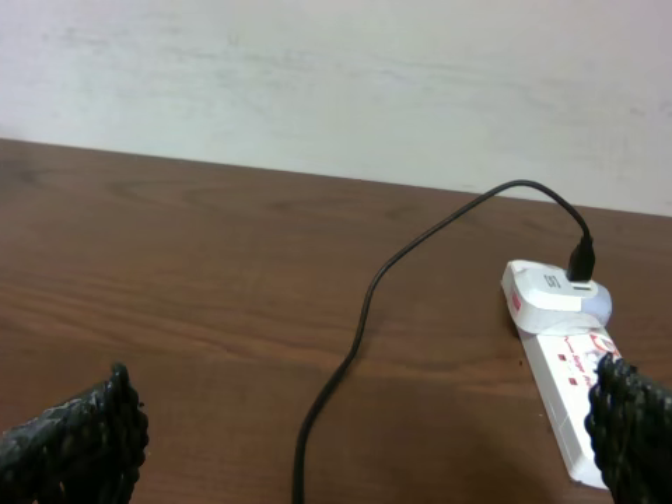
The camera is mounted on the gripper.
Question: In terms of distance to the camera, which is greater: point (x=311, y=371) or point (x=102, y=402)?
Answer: Point (x=311, y=371) is further away.

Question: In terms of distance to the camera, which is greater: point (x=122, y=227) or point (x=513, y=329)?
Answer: Point (x=122, y=227) is further away.

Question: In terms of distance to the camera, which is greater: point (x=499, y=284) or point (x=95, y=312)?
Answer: Point (x=499, y=284) is further away.

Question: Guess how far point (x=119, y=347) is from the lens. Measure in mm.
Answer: It's roughly 339 millimetres from the lens.

